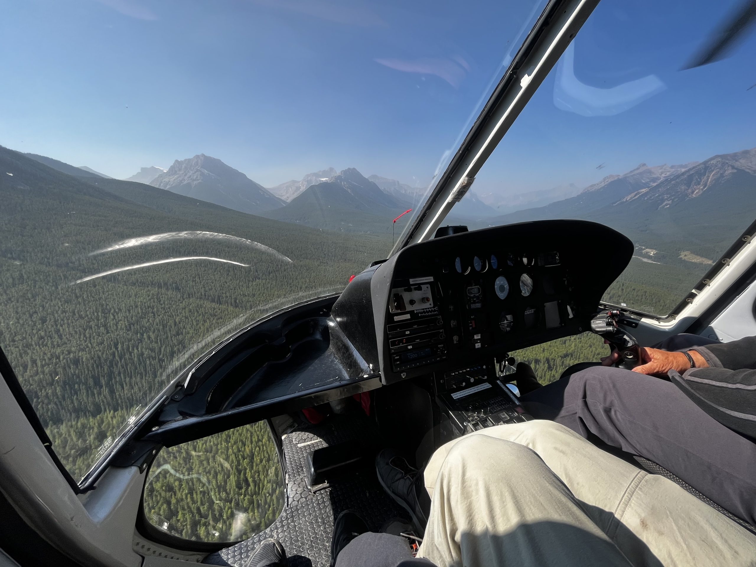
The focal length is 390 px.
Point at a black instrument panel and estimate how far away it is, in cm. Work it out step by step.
Pixel: (491, 293)
Opposite edges: (376, 330), (632, 248)
Apparent size = sqrt((632 - 376)^2 + (330 - 248)^2) = 269 px
Physical size: about 85.6 cm
Distance = focal length * physical size / apparent size = 390 * 85.6 / 269 = 124.1 cm
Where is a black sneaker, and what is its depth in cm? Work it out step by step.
Pixel: (404, 486)
Opposite edges: (382, 451), (426, 523)
Apparent size = sqrt((426 - 382)^2 + (523 - 451)^2) = 84 px
Physical size: about 24.7 cm
Distance = focal length * physical size / apparent size = 390 * 24.7 / 84 = 114.7 cm
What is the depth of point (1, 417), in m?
0.526
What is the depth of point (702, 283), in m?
1.438
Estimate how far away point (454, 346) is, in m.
1.223
